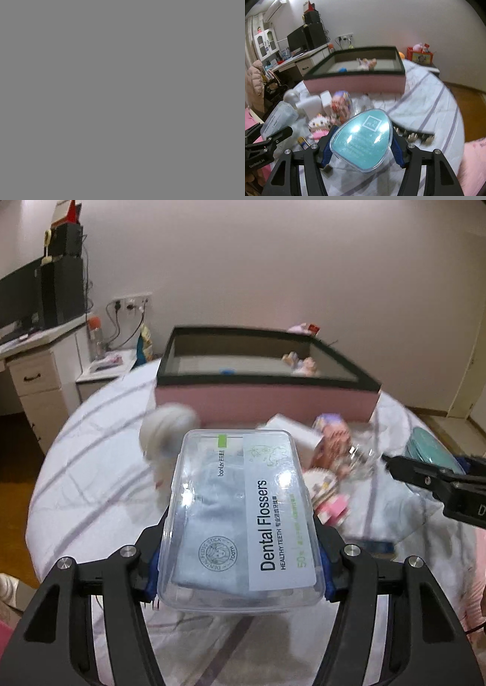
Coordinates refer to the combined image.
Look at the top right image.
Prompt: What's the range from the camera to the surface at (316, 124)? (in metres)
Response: 0.152 m

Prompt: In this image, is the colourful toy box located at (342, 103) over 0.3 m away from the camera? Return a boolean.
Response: False

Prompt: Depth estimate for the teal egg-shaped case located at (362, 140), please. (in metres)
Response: 0.083 m

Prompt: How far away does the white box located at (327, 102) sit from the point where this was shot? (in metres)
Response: 0.174 m

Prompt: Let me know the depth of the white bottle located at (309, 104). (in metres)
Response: 0.170 m

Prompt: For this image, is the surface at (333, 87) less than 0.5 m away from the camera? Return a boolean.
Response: True

